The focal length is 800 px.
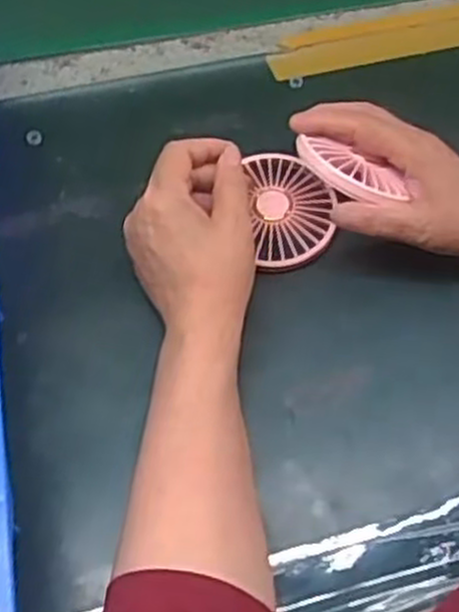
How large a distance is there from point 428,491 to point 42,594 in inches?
8.44

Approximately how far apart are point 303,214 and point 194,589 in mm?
243

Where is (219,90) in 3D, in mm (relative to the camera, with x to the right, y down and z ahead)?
(-8, -159, 583)

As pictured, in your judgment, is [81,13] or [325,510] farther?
[81,13]

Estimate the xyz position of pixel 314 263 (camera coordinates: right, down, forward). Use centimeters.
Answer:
(5.6, -2.8, 52.2)

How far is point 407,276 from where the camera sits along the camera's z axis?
1.722 feet

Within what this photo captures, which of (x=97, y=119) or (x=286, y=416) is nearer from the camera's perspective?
(x=286, y=416)

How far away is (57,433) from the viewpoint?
0.483 meters

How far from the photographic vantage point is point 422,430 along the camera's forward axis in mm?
486

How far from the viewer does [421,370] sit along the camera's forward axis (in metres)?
0.504

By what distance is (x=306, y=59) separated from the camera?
59.5 centimetres

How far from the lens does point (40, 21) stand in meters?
0.713

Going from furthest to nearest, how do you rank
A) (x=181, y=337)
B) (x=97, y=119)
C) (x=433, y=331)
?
(x=97, y=119)
(x=433, y=331)
(x=181, y=337)

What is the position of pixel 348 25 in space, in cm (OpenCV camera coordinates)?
(9.4, -22.2, 60.8)

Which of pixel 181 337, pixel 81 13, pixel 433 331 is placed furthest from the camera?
pixel 81 13

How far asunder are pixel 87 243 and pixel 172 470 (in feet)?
0.603

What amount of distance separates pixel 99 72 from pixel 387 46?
22.3 centimetres

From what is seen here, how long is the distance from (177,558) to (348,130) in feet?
0.857

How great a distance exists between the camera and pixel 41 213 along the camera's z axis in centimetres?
54.8

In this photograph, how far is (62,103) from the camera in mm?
578

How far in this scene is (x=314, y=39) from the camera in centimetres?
60.2

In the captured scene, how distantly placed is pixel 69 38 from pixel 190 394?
1.413 feet
